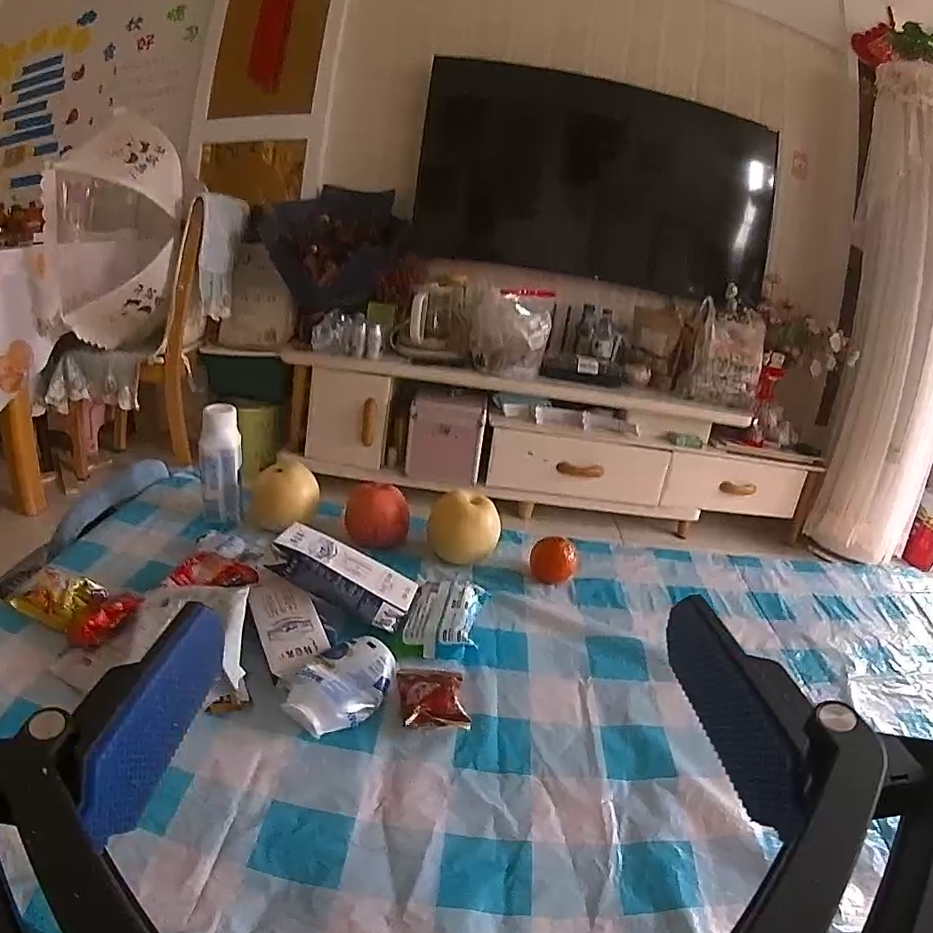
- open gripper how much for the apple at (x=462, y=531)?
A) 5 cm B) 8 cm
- B
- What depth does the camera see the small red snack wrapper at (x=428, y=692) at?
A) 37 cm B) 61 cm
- A
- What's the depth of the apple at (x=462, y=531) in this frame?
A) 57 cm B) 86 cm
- A
